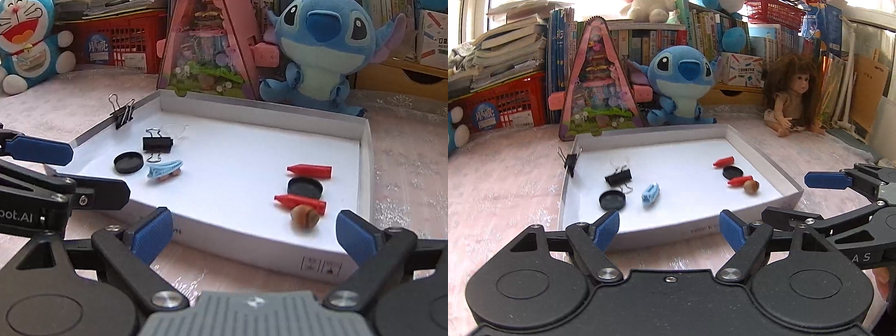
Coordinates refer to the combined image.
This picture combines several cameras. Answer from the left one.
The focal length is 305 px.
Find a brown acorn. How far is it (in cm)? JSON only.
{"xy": [305, 216], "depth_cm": 23.8}
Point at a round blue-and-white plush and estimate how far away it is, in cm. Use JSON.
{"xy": [29, 38], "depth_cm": 51.9}
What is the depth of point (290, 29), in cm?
41.4
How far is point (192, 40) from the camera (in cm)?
47.5
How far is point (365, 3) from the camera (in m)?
0.486
